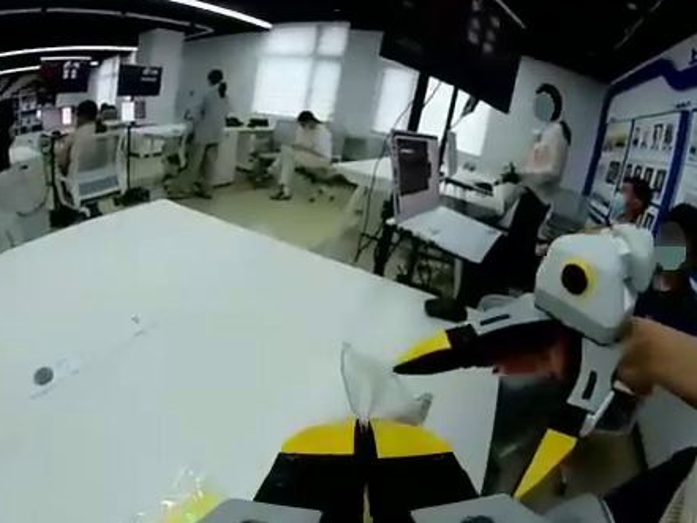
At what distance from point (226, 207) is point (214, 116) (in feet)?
3.319

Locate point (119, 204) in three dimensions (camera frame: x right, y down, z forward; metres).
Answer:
(-2.371, -0.585, 2.834)

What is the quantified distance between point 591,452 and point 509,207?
160.5 cm

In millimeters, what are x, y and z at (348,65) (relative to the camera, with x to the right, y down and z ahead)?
(-28, -2896, 4352)

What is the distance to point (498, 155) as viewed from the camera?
3.916 meters

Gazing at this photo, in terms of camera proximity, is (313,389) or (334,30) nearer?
(313,389)

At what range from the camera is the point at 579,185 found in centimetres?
347.3

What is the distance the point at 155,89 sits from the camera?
2.873m

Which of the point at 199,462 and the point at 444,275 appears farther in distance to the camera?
the point at 444,275

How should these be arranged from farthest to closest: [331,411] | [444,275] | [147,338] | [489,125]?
[489,125] → [444,275] → [147,338] → [331,411]

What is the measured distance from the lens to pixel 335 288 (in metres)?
0.741

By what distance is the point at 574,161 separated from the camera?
3.424 meters

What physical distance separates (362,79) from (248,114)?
2.018 meters

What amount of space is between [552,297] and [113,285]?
0.749 m

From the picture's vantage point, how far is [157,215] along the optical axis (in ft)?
3.140

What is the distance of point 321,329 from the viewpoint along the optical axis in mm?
597

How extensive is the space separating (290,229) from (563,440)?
300.5 cm

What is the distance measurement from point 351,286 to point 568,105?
4.295 metres

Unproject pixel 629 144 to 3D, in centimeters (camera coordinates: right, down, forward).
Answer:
(268.3, -113.9, 221.5)

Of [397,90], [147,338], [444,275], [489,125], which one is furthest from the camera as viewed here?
[397,90]

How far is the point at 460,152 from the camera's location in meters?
4.104

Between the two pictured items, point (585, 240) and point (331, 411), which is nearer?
point (585, 240)

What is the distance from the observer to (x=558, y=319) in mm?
213
